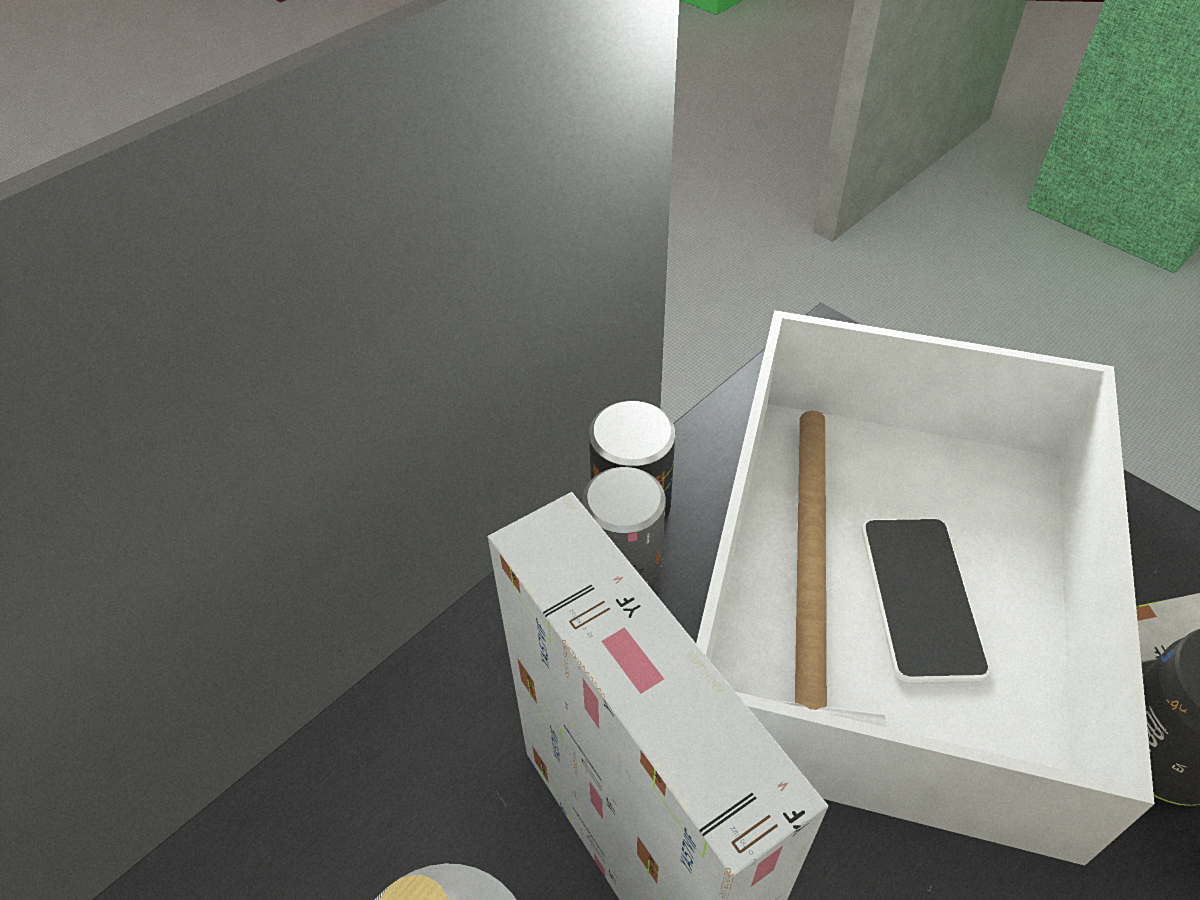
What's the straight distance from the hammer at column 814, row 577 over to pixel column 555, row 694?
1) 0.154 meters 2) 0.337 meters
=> 2
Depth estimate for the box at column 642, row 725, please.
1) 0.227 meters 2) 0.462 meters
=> 2
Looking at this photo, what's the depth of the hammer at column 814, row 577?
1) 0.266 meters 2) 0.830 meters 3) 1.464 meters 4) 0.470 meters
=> 2
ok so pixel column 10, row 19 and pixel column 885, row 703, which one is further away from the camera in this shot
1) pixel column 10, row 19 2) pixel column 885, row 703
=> 1
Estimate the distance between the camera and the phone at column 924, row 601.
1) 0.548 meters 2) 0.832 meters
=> 2
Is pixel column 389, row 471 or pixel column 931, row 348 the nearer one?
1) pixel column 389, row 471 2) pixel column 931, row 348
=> 2
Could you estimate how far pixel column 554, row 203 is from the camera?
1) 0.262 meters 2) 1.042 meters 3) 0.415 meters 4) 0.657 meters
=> 2
